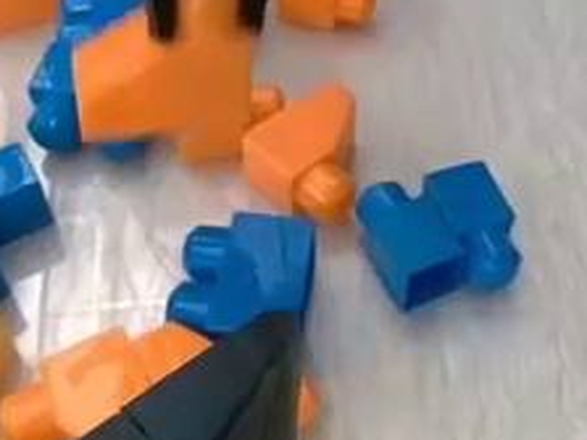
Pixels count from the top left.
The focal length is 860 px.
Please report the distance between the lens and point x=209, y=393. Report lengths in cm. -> about 7.9 centimetres
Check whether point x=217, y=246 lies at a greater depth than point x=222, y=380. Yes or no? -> yes
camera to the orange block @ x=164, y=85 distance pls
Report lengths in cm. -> about 34.1 centimetres
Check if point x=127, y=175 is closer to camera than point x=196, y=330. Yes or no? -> no
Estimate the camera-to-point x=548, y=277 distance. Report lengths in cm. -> about 40.8 centimetres
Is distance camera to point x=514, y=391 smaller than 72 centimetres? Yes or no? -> yes
